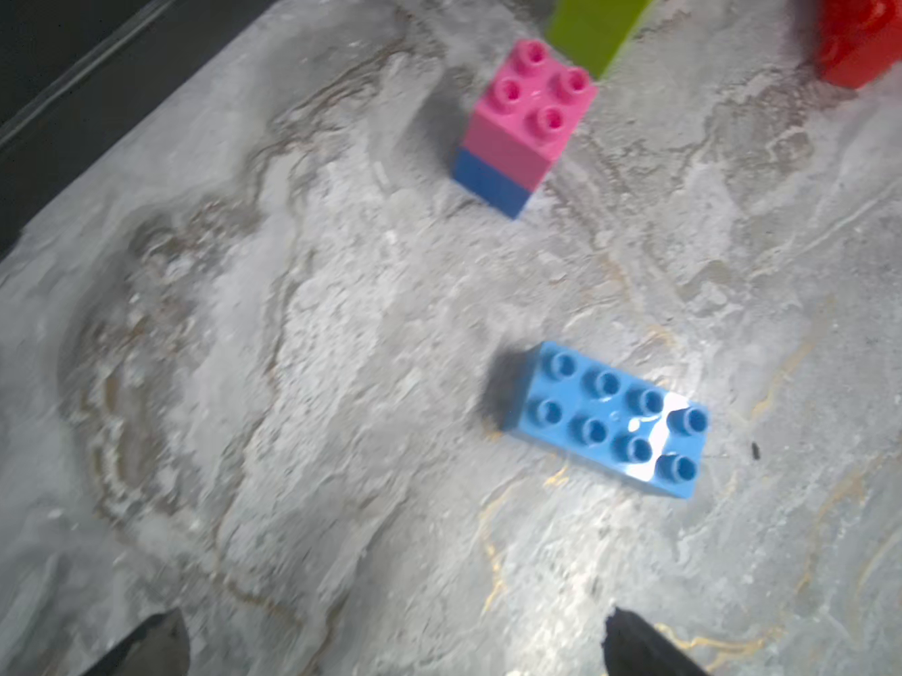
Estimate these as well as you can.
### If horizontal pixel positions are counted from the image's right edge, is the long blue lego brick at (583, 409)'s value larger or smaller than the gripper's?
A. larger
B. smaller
B.

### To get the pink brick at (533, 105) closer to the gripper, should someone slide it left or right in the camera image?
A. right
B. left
B.

